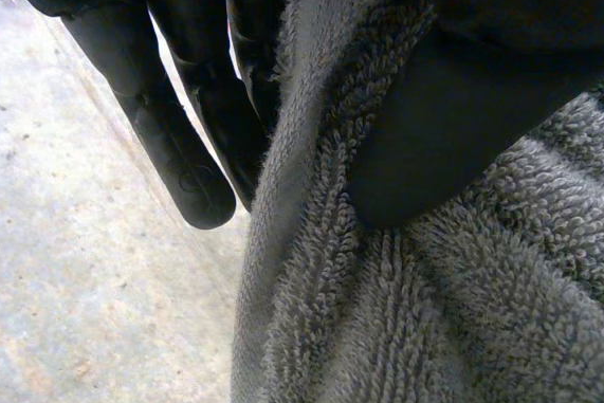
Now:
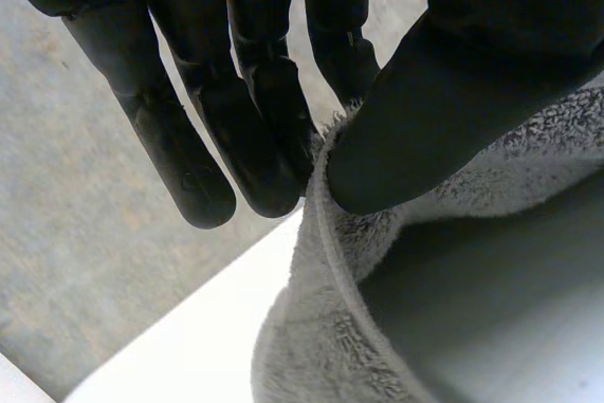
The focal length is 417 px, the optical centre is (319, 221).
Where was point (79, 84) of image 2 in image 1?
out of view
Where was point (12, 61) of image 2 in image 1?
[48, 388]
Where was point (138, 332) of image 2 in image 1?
out of view
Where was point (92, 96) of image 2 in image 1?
out of view
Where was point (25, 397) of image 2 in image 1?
out of view
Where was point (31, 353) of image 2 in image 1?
out of view
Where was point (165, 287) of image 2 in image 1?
out of view
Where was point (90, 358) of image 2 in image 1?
out of view
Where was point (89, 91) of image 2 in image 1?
out of view
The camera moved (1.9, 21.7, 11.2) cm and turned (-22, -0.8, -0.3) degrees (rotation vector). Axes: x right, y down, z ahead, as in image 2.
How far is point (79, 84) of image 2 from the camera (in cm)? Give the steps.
Same point in image 1: out of view, so can't triangulate
Estimated depth: about 58.8 cm
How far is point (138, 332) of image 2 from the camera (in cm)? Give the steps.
Same point in image 1: out of view, so can't triangulate
Estimated depth: about 64.6 cm
